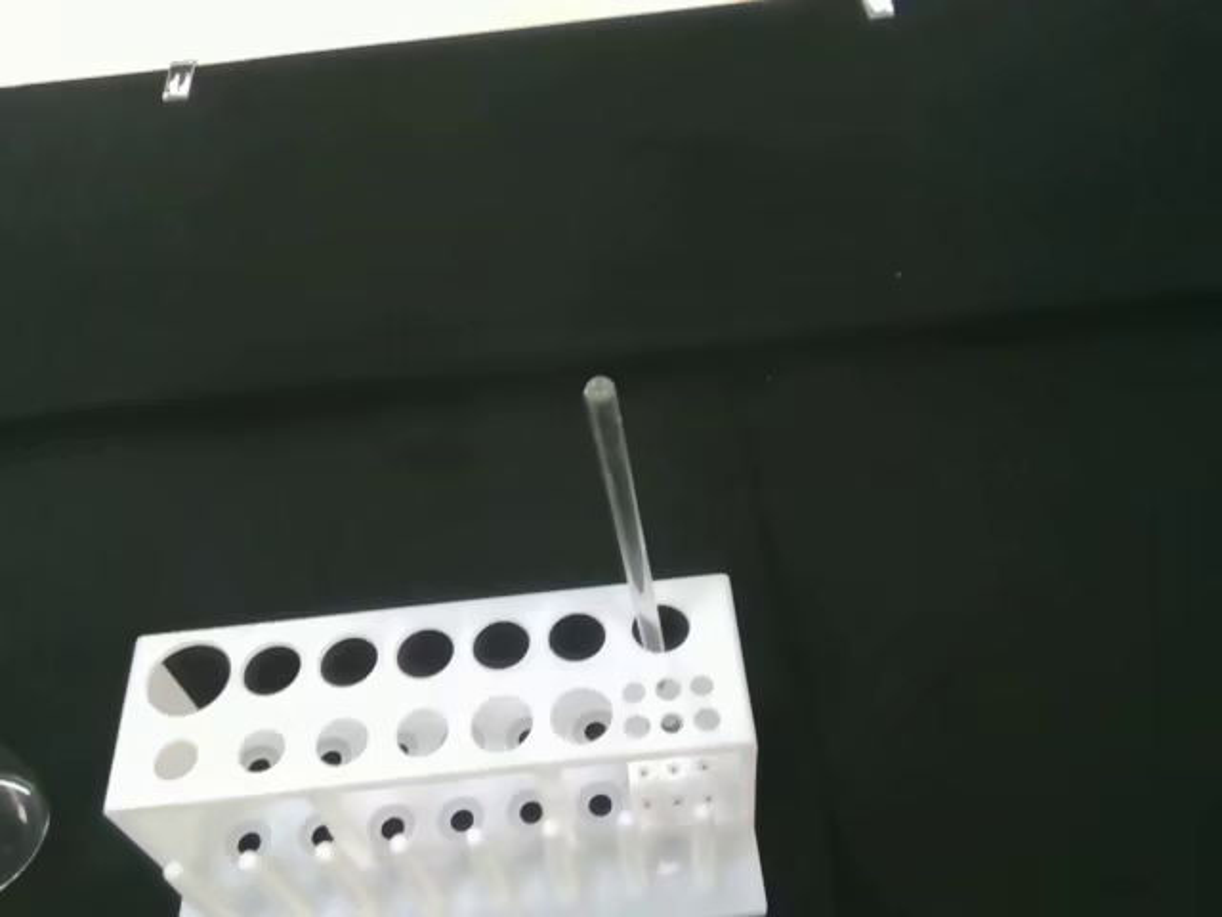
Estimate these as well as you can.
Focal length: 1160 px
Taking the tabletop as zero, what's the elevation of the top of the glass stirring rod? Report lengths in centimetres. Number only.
24.3
